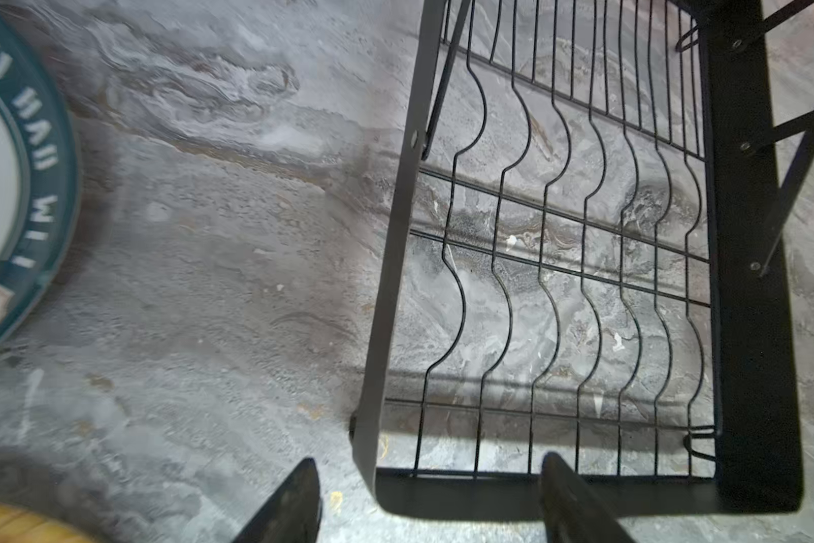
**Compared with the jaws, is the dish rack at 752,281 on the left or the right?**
I'm going with right.

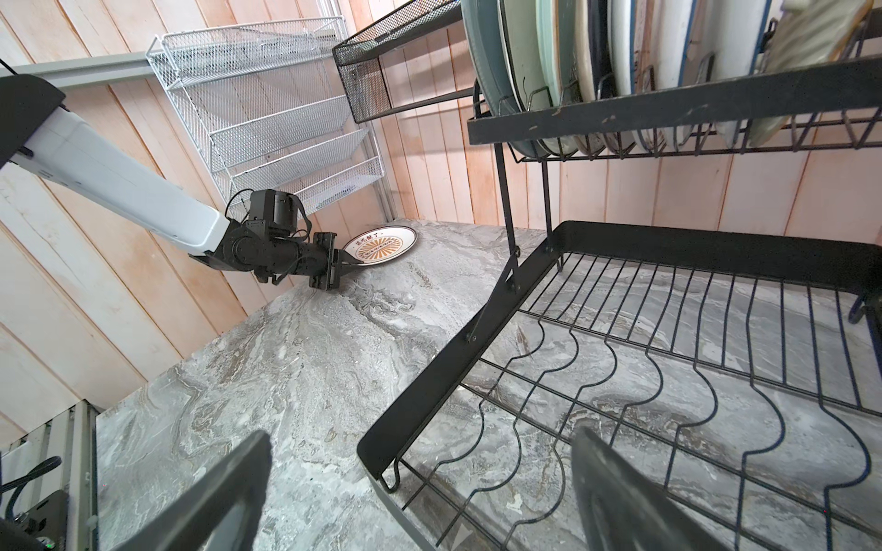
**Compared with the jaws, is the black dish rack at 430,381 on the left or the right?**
I'm going with right.

